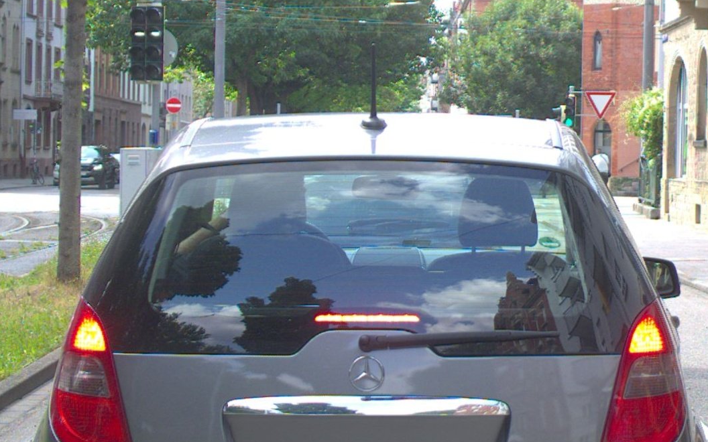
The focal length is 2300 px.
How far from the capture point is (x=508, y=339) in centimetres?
547

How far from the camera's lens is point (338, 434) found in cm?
541

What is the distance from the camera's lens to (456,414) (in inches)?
216

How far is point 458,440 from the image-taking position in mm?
5494

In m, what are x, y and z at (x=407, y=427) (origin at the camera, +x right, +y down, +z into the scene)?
(0.13, 0.49, 5.49)

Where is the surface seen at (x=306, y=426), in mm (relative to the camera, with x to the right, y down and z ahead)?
(-113, 485, 5486)

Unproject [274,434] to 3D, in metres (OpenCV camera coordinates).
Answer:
(-0.19, 0.51, 5.52)

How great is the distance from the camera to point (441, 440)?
18.1ft

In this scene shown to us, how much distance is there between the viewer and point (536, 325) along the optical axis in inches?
227

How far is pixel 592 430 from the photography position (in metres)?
5.49

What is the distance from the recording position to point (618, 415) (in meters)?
5.59

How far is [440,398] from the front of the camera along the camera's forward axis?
18.0 ft
